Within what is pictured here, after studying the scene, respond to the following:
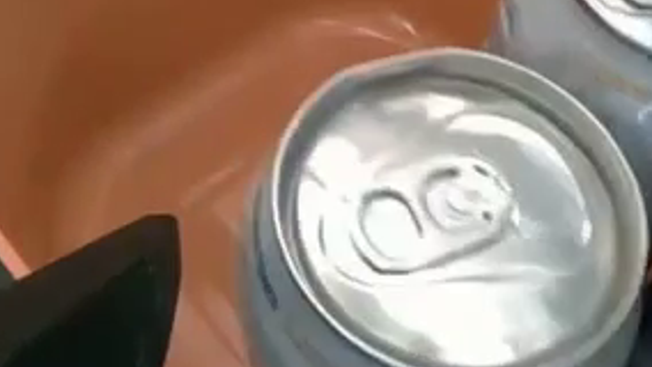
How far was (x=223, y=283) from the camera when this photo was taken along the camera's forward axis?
0.740ft

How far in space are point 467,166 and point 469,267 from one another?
15 mm

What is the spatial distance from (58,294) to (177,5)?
0.183m

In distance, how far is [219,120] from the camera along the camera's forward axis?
0.823 ft

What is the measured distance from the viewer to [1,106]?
212 mm

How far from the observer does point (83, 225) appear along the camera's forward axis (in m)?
0.232

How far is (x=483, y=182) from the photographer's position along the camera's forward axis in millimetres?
106

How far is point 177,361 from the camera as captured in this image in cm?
21.5

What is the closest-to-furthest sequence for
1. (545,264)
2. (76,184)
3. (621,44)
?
(545,264), (621,44), (76,184)

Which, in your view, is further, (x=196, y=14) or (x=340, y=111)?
(x=196, y=14)

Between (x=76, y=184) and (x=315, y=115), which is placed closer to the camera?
(x=315, y=115)

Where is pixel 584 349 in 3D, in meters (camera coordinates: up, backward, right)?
(-0.022, -0.098, 0.034)

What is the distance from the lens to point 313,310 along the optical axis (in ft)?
0.328

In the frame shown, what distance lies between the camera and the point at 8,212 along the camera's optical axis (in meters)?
0.212

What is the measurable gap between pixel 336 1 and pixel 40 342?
21.8 cm

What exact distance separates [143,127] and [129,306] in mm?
164

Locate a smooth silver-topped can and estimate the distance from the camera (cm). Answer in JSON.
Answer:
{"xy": [446, 246], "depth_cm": 10.1}

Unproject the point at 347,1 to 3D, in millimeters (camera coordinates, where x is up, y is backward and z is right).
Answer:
(67, -272, 8)
